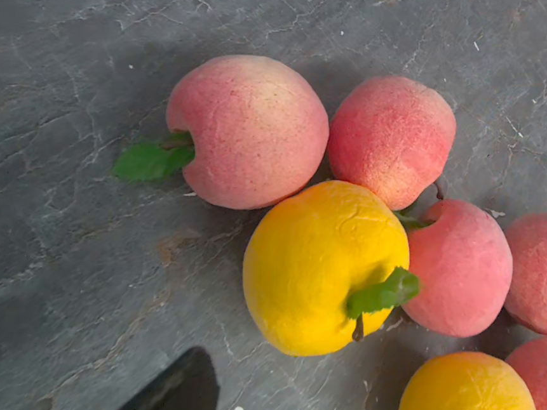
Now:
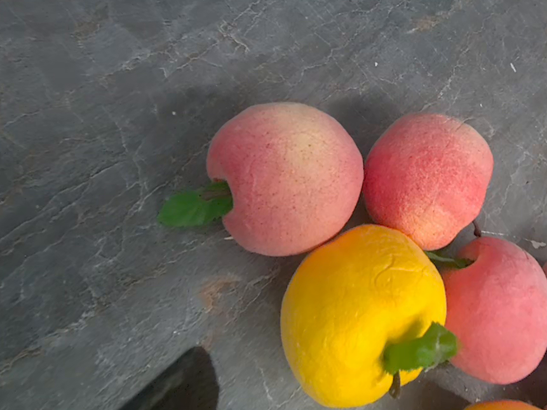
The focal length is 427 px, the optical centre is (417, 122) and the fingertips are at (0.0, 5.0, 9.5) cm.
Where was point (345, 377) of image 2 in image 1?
[308, 321]
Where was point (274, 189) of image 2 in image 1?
[238, 135]
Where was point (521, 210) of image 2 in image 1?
[482, 181]
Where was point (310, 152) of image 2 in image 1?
[276, 101]
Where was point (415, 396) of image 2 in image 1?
[377, 354]
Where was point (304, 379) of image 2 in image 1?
[267, 325]
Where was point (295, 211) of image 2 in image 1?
[259, 158]
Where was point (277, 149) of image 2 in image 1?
[241, 96]
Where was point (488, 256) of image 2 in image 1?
[450, 214]
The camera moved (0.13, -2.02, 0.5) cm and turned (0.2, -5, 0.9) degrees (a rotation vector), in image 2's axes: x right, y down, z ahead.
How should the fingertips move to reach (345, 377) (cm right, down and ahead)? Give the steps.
In image 1: (308, 321)
Lens distortion: small
With the camera's turn undone = (308, 321) rotated by (-0.2, 5, -0.9) degrees = (350, 321)
Shift in y = 321 - 377 = -56 px
Pixels from centre = 321 - 122 = 199 px
Depth = (focal length × move down - pixels from centre × move ahead) / shift = (427 × (-2.02) - 199 × 0.5) / (-56) = (-862.54 - 99.5) / (-56) = -962.04 / (-56) = 17.2 cm
Right of the camera ≈ -2.9 cm
Down from the camera ≈ 9.6 cm
From the fingertips = (right, down, depth) - fingertips = (-2.9, 9.6, 17.2) - (0.0, 5.0, 9.5) = (-2.9, 4.6, 7.7) cm
Is that point where the fingertips would close? no
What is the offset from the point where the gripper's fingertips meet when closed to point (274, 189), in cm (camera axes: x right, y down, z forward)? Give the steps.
In image 1: (238, 135)
Lens distortion: small, but non-square pixels can throw off triangulation
Depth ≈ 18.7 cm
Right of the camera ≈ -6.3 cm
Down from the camera ≈ 2.7 cm
From the fingertips = (right, down, depth) - fingertips = (-6.3, 2.7, 18.7) - (0.0, 5.0, 9.5) = (-6.3, -2.3, 9.2) cm
Is that point where the fingertips would close? no
